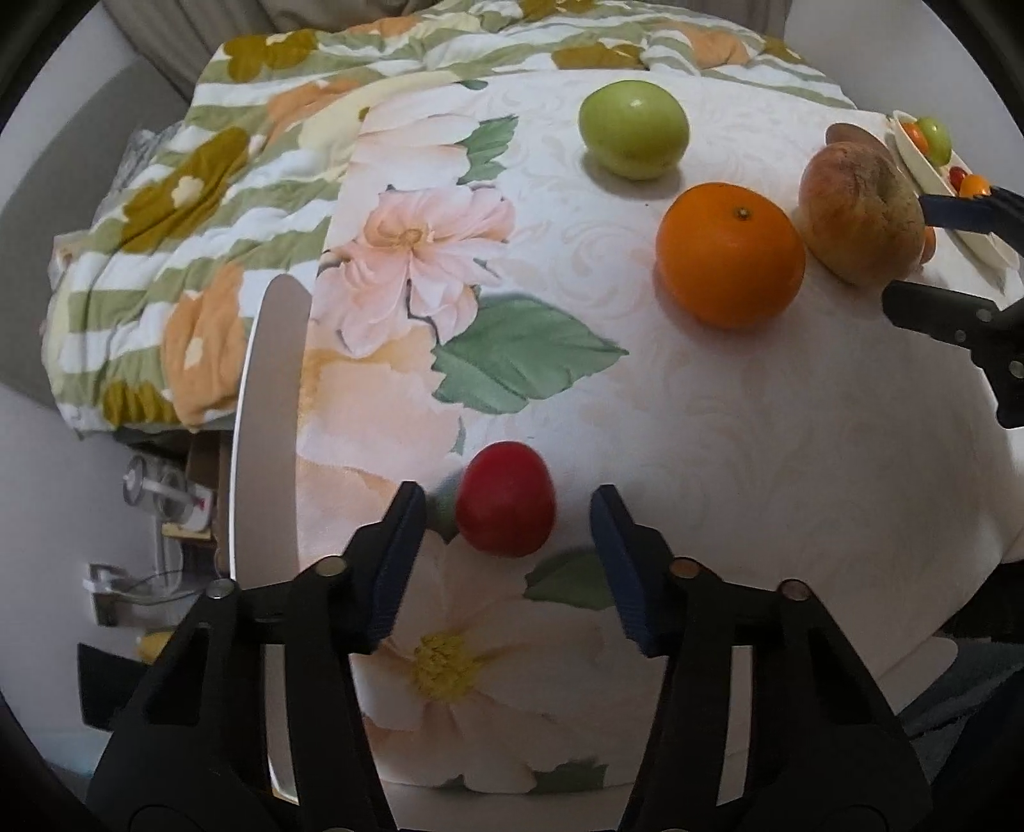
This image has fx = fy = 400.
Q1. Which way, right or left, is the wrong direction to pan the camera to centre the orange @ (730, 249)?
A1. Left.

Q2. In image pixel coordinates, with x growing rightward, does the small red fruit @ (506, 489) have a larger x value than the orange @ (730, 249)?
A2. No.

